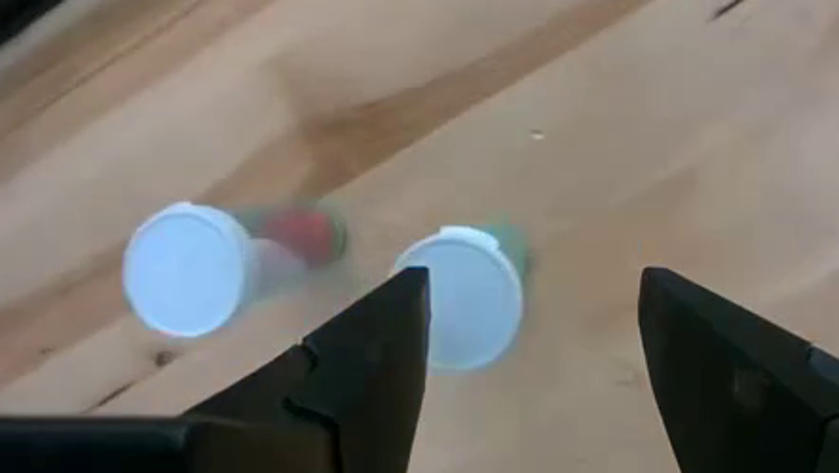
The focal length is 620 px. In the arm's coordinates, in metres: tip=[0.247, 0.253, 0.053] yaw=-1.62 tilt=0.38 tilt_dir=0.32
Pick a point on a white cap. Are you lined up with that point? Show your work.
White cap: at (475, 289)
Going straight down, the gripper lands at: (558, 261)
Offset right in the picture ≈ -0.012 m
Offset up in the picture ≈ 0.001 m
Picture right, in the arm's axes = (cos(yaw), sin(yaw)) = (cos(-1.62), sin(-1.62)) = (-0.049, -0.999)
Picture up, in the arm's axes = (-sin(yaw), cos(yaw)) = (0.999, -0.049)
Move = offset right × picture right + offset up × picture up = -0.012 × (-0.049, -0.999) + 0.001 × (0.999, -0.049) = (0.002, 0.012) m
Goal = tip + move = (0.247, 0.253) + (0.002, 0.012) = (0.249, 0.265) m
Distance to move = √(0.002² + 0.012²) = 0.012 m
Lined up (within 0.02 m)? 0.012 < 0.02, so yes
